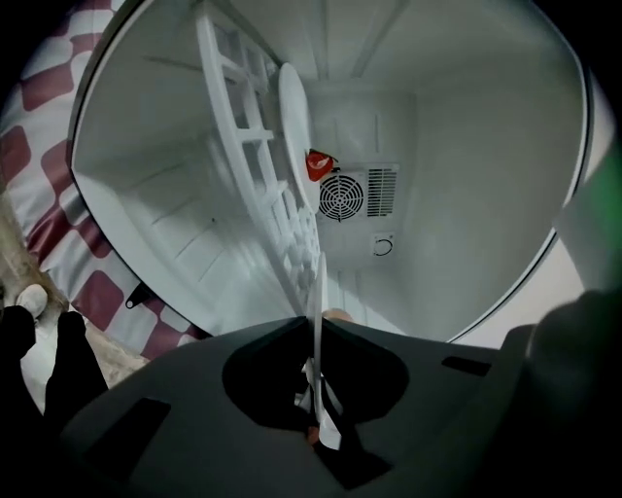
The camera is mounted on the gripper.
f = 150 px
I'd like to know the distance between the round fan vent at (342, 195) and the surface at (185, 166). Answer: ~11.0 inches
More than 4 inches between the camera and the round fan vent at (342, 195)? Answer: yes
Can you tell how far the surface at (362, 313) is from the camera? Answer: ~10.0 inches
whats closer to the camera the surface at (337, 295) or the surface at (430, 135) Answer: the surface at (430, 135)
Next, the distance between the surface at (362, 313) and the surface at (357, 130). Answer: ~12.1 inches
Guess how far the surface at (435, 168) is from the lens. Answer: ~5.9 inches
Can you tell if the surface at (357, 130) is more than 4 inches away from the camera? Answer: yes
